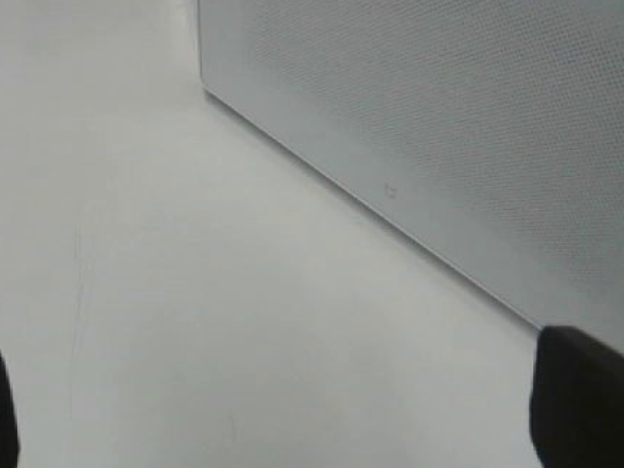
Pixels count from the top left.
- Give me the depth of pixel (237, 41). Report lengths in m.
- Depth: 0.464 m.
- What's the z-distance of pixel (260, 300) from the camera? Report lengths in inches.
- It's 16.9 in away.
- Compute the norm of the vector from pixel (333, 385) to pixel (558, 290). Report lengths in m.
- They're about 0.131 m apart.
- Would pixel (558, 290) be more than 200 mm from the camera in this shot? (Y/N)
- Y.
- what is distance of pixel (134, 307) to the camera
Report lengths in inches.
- Somewhere near 16.4 in.
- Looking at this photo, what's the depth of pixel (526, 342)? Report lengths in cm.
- That's 42.8 cm.
